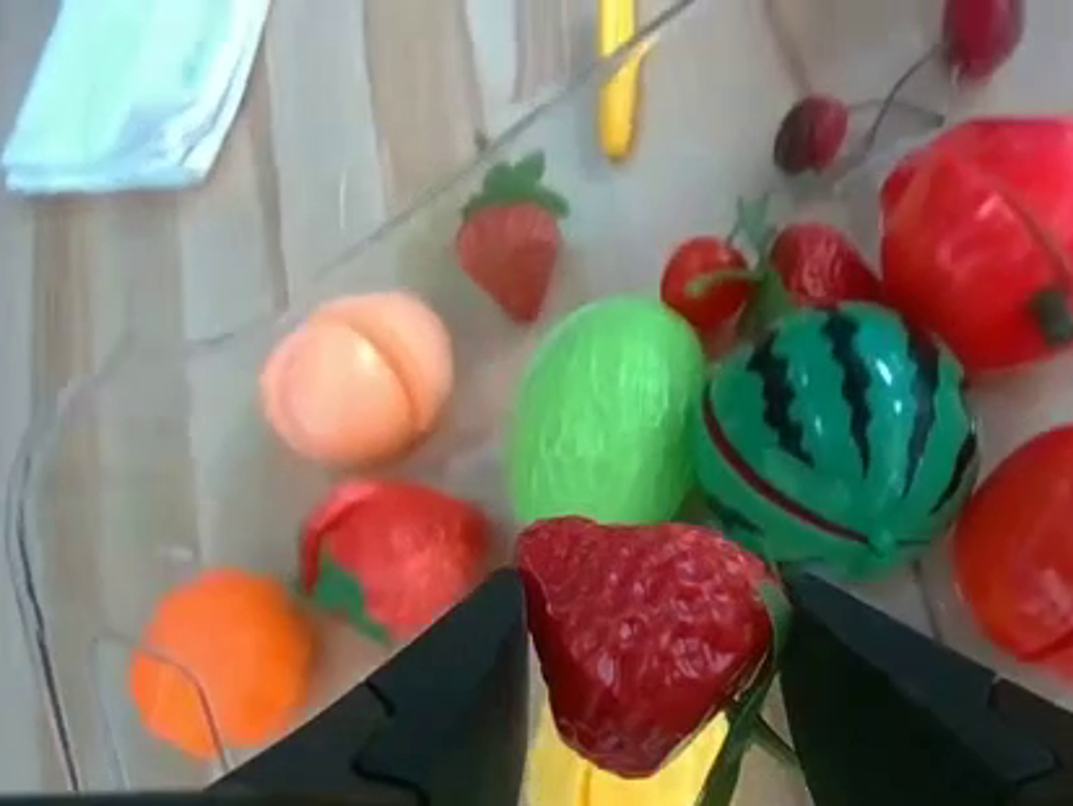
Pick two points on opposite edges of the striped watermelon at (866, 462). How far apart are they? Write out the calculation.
Actual span: about 5.8 cm
Edge pixels: (722, 359), (946, 519)
Apparent span = sqrt((946 - 722)^2 + (519 - 359)^2) = 275 px
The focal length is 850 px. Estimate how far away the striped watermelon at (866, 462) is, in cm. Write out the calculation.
Depth = focal length * actual span / apparent span = 850 * 5.8 / 275 = 17.9 cm
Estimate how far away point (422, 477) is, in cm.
26.6
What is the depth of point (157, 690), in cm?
23.8
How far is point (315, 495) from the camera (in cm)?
27.9
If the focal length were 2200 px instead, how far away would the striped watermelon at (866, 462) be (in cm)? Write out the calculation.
Depth = focal length * actual span / apparent span = 2200 * 5.8 / 275 = 46.4 cm
